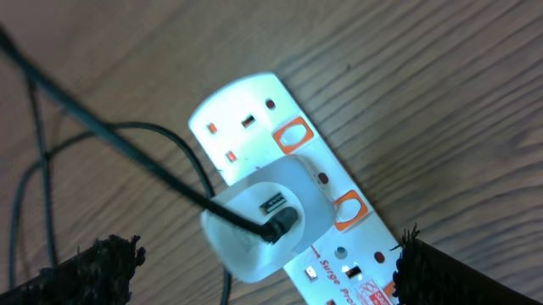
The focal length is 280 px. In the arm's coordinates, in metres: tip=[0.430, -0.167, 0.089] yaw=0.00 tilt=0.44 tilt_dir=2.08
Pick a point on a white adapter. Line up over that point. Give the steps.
White adapter: pixel (254, 233)
Where the gripper would land: (276, 238)
Gap right in the image ≈ -0.006 m
Gap up in the image ≈ 0.005 m
Image right, in the arm's axes = (cos(yaw), sin(yaw)) = (cos(0.00), sin(0.00)) = (1.000, 0.000)
Image up, in the arm's axes = (-sin(yaw), cos(yaw)) = (0.000, 1.000)
Move = gap right * image right + gap up * image up = -0.006 * (1.000, 0.000) + 0.005 * (0.000, 1.000) = (-0.006, 0.005) m
New position = tip + move = (0.430, -0.167) + (-0.006, 0.005) = (0.424, -0.162) m
Length of the move = sqrt((-0.006)^2 + 0.005^2) = 0.008 m
Lined up already (within 0.02 m)? 0.008 < 0.02, so yes
